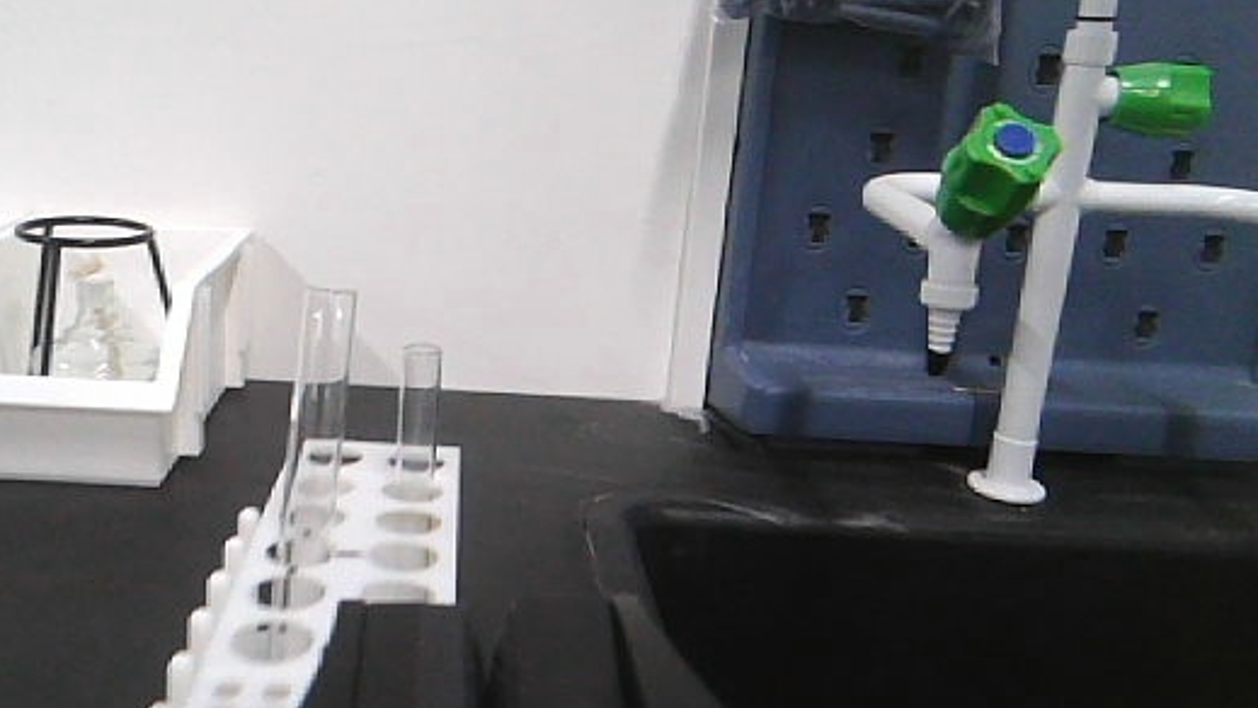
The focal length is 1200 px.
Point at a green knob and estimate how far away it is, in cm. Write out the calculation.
Position in the image: (997, 168)
Edges: (960, 233), (1021, 117)
Apparent size = sqrt((1021 - 960)^2 + (233 - 117)^2) = 131 px
Physical size: about 5.4 cm
Depth = focal length * physical size / apparent size = 1200 * 5.4 / 131 = 49.5 cm
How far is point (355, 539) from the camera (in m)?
0.407
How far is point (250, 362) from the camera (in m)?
0.886
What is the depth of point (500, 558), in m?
0.629
